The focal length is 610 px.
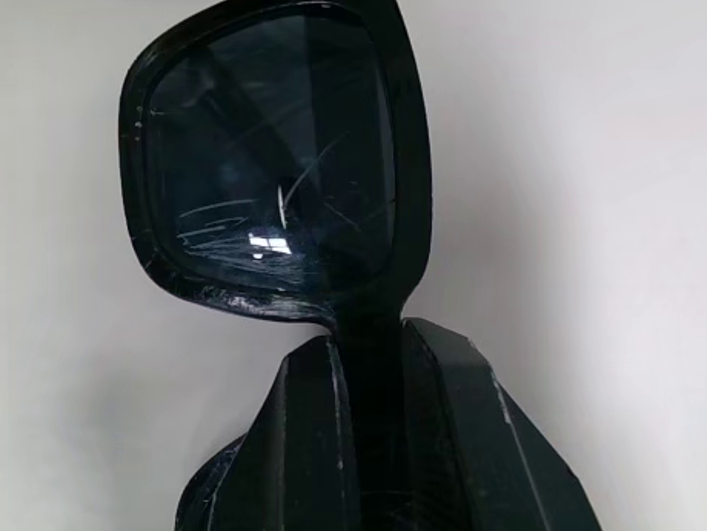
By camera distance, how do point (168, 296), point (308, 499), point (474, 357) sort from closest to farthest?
point (308, 499) → point (474, 357) → point (168, 296)

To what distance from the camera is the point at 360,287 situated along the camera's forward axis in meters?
0.096

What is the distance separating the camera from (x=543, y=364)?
13.4 centimetres

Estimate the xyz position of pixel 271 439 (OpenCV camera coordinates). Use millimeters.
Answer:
(-10, 21, 70)

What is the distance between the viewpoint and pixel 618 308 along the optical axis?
14.7 centimetres

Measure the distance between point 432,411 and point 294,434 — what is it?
0.017 meters

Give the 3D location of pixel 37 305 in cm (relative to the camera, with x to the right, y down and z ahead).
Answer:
(-5.6, 0.7, 10.3)

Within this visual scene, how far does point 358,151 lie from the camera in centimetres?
9.9

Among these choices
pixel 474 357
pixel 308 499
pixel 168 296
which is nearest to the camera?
pixel 308 499

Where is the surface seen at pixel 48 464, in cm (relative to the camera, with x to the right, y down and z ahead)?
(-5.3, 3.5, 10.0)

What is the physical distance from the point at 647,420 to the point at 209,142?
4.59 inches

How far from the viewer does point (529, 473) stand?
6.6 centimetres

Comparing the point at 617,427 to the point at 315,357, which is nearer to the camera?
the point at 315,357

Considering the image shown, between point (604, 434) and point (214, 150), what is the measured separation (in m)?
0.104

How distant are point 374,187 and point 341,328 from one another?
0.023m

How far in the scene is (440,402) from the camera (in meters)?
0.073

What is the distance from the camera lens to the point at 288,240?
0.096 metres

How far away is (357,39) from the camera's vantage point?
0.101 meters

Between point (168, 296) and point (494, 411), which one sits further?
point (168, 296)

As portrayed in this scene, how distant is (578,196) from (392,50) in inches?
2.73

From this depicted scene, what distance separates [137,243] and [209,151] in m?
0.022

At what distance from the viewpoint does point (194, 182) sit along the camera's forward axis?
9.6 cm
